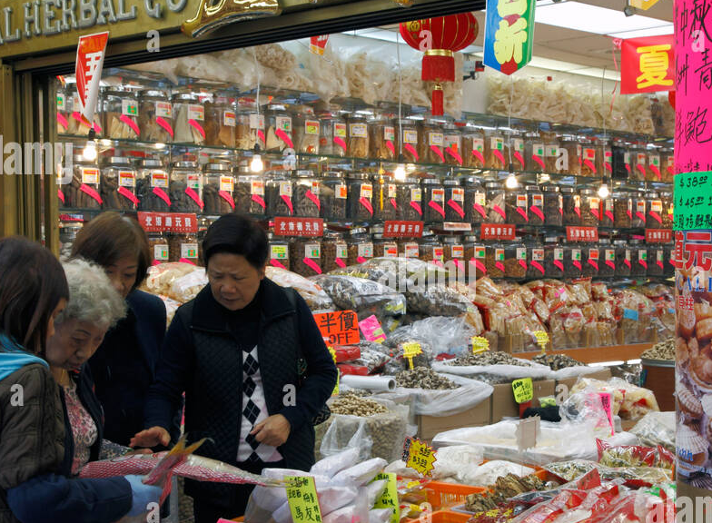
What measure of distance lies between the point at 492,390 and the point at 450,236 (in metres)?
3.28

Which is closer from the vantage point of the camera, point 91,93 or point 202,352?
point 202,352

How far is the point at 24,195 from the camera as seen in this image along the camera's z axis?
15.4ft

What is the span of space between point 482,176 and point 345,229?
62.5 inches

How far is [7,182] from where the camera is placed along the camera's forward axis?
4.65 m

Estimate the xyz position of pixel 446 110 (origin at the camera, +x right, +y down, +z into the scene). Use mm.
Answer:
(737, -1223, 7827)

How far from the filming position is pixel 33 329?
1.86 meters

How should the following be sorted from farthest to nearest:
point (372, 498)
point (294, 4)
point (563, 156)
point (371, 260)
point (563, 156)
point (371, 260)
point (294, 4)
point (372, 498)

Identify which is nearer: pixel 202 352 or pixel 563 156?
pixel 202 352

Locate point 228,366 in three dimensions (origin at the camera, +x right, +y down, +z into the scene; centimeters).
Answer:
(-37, 30, 278)

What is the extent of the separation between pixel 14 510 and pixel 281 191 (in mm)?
5118

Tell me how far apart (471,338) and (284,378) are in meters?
3.37

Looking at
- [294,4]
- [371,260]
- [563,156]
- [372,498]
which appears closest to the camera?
[372,498]

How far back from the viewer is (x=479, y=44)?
833 centimetres

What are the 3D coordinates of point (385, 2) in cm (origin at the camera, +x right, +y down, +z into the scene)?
(10, -85, 322)

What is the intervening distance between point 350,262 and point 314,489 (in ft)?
16.2

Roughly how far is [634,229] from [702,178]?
817 centimetres

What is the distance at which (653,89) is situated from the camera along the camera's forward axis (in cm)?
677

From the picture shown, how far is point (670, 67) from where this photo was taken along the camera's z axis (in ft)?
21.8

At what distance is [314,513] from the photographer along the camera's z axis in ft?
7.40

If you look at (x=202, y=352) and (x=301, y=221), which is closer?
(x=202, y=352)

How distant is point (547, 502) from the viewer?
86.7 inches

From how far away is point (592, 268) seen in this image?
903 cm
